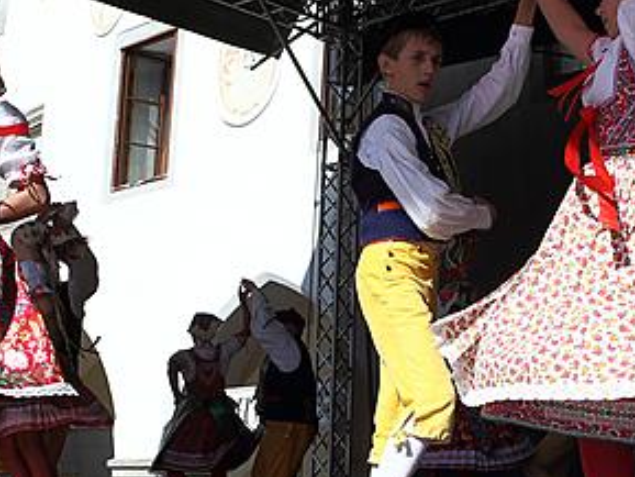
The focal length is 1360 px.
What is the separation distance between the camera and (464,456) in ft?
23.9

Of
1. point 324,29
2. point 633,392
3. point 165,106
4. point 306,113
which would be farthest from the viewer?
point 165,106

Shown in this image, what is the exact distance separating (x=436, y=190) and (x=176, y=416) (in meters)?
4.89

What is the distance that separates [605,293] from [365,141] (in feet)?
2.72

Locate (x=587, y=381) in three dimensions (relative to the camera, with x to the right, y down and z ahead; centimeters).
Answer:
(59, 31, 296)

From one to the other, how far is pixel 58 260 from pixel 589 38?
14.8ft

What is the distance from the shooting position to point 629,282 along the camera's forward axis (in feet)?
9.97

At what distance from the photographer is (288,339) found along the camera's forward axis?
24.7 feet

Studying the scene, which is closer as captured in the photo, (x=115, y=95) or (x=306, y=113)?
(x=306, y=113)

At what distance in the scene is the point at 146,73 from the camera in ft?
45.5

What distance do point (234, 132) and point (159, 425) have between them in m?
2.81

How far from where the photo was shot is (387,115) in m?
3.56

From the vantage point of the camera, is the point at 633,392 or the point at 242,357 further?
the point at 242,357

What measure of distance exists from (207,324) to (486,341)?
16.8 feet

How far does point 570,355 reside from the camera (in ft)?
9.89

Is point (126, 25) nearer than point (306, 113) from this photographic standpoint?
No

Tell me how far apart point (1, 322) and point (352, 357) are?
518 centimetres

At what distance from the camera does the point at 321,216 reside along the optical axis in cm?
867

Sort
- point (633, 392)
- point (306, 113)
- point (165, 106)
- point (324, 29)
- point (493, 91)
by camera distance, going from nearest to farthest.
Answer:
point (633, 392), point (493, 91), point (324, 29), point (306, 113), point (165, 106)

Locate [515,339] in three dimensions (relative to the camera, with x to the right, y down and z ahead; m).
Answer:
(0.45, 0.23, 3.13)

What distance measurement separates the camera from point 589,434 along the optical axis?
10.2 ft

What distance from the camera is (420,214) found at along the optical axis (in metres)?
3.40

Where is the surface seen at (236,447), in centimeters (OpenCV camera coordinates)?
(-47, 120, 788)
